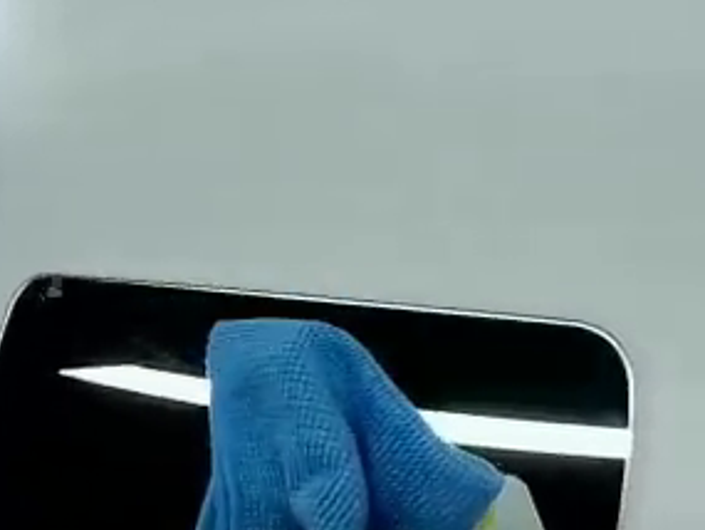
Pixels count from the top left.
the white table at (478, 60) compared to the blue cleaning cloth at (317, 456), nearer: the blue cleaning cloth
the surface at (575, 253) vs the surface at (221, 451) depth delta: 0.036 metres
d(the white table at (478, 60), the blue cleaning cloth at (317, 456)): 0.163 metres
